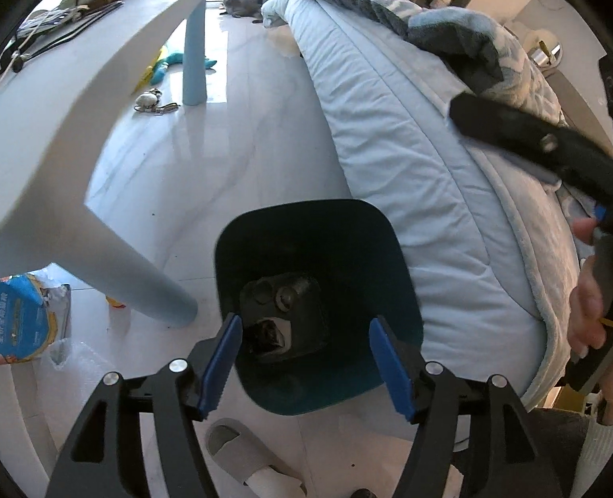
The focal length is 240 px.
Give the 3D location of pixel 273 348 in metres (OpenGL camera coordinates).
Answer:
(-0.064, -0.195, -0.448)

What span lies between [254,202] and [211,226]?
4.79 inches

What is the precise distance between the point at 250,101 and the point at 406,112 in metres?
0.619

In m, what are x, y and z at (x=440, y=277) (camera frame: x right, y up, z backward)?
(0.152, -0.032, -0.247)

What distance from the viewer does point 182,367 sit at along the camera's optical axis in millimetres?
68

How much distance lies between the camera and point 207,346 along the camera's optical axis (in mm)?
86

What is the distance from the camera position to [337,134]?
1.476 feet

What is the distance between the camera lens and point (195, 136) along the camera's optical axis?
596 mm

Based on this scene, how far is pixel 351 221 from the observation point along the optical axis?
330 millimetres

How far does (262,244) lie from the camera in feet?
1.142

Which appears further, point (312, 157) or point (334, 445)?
point (312, 157)

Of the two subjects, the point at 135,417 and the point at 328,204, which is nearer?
the point at 135,417

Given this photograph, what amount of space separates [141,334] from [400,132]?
58.8 cm

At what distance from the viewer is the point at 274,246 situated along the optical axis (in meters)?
0.376

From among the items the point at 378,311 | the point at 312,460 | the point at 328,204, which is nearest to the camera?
the point at 328,204

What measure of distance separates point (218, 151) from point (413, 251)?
1.829 ft

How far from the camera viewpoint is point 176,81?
65.0 cm

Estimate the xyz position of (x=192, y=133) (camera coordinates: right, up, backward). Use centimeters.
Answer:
(-32.9, 33.9, -59.7)

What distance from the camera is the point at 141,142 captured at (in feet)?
1.774

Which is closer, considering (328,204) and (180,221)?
(328,204)

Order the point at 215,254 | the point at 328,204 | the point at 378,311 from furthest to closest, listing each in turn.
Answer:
1. the point at 378,311
2. the point at 328,204
3. the point at 215,254

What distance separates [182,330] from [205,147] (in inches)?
18.61

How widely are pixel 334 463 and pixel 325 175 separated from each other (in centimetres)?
75.2
